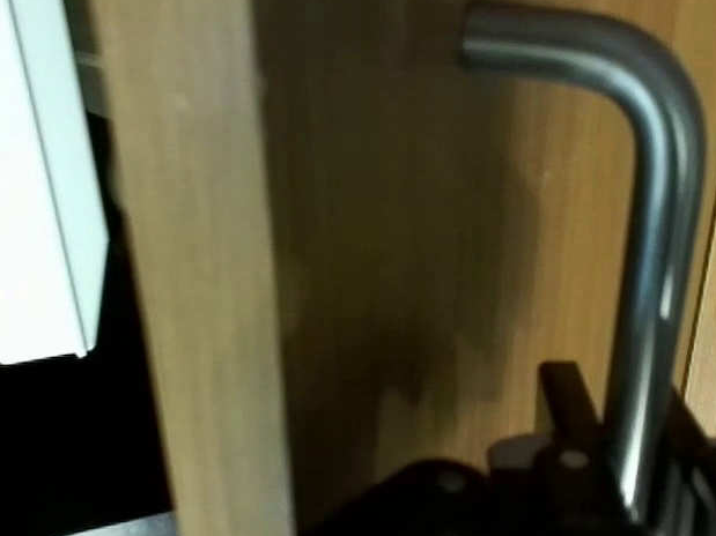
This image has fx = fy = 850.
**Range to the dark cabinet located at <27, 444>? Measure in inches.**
18.6

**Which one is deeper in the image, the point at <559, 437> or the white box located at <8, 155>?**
white box located at <8, 155>

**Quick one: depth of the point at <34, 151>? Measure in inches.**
16.0

